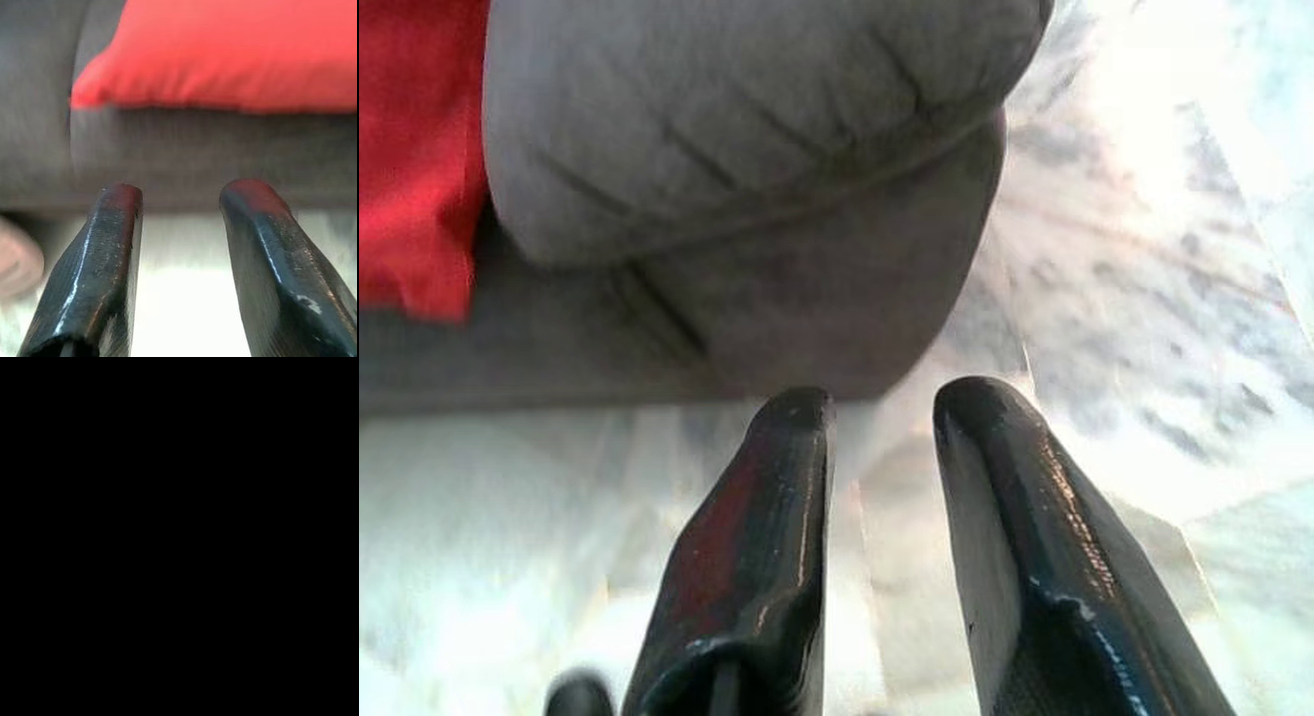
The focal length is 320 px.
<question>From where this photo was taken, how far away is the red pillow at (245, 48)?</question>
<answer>approximately 0.288 meters</answer>
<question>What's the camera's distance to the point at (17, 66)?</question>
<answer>approximately 0.506 meters</answer>
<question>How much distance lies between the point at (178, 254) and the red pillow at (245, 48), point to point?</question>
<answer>approximately 0.562 meters</answer>
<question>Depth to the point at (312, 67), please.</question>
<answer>approximately 0.282 meters</answer>
